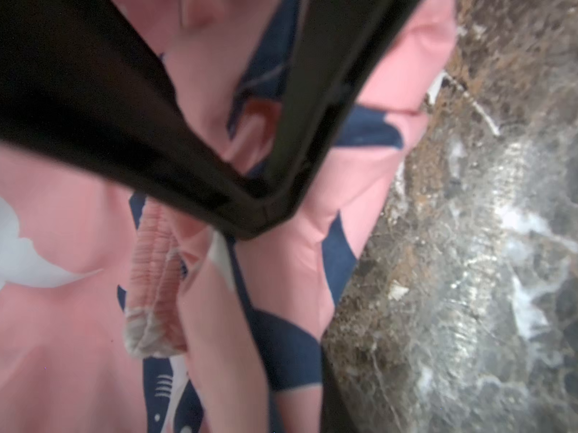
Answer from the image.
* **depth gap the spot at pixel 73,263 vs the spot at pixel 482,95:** 49 millimetres
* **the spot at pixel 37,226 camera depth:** 132 millimetres
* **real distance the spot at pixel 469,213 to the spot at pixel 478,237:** 8 millimetres
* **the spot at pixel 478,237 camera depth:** 84 millimetres
